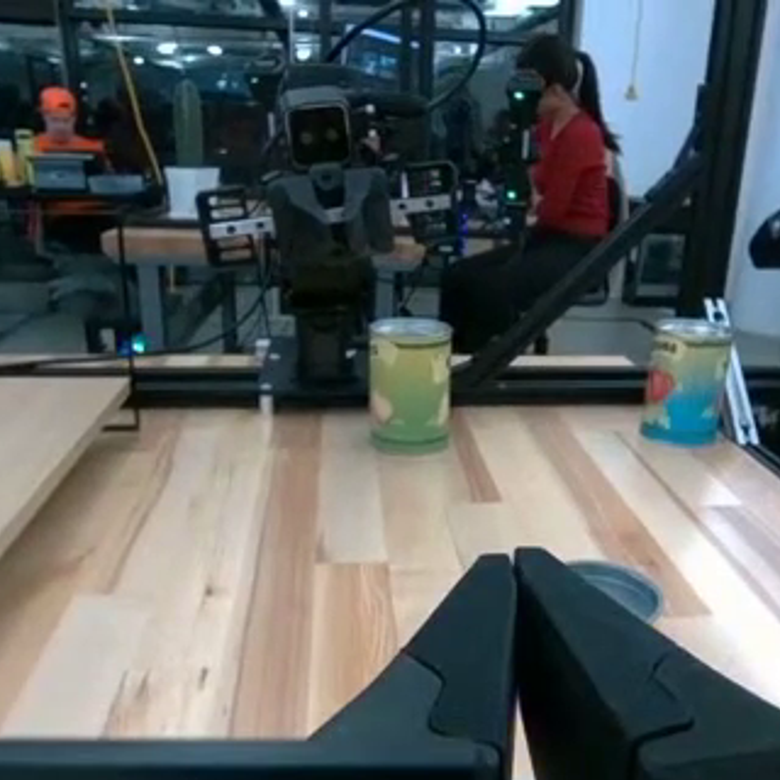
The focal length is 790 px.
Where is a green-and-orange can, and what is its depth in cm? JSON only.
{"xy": [410, 342], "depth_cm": 62.0}
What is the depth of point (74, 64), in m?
3.375
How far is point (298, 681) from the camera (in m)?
0.375
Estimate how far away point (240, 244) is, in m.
0.574
